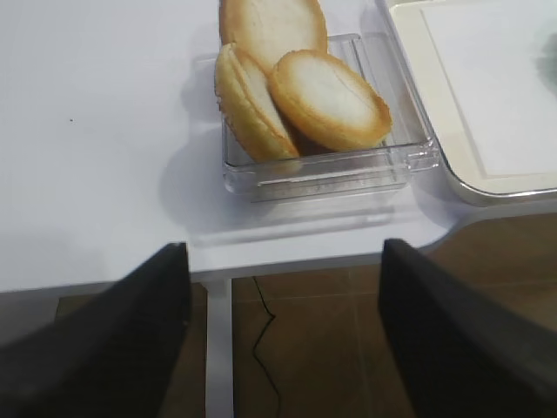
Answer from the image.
The spot at pixel (205, 146) and the spot at pixel (359, 328) differ in depth, and the closer of them is the spot at pixel (205, 146).
Of the spot at pixel (172, 214) and the spot at pixel (352, 286), nearest the camera position is the spot at pixel (172, 214).
Of the spot at pixel (140, 230) and the spot at pixel (214, 308), the camera is closer to the spot at pixel (140, 230).
From where the picture was taken, the spot at pixel (541, 230) is about 1141 mm away.
Going straight from the spot at pixel (541, 230) to the spot at pixel (359, 328) covers 564 mm.
